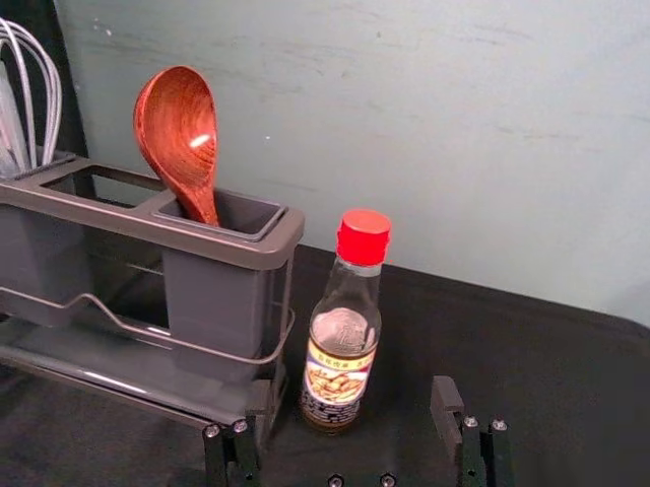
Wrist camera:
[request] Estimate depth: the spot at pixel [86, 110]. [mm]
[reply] 832 mm
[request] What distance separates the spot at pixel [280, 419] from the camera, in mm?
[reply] 300 mm
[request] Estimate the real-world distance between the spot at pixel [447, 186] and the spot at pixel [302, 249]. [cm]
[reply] 37.3 cm
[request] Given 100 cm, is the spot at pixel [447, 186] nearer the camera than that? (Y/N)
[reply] Y
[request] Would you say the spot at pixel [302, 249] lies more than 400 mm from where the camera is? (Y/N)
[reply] Y
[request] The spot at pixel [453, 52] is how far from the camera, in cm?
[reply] 64.8 cm
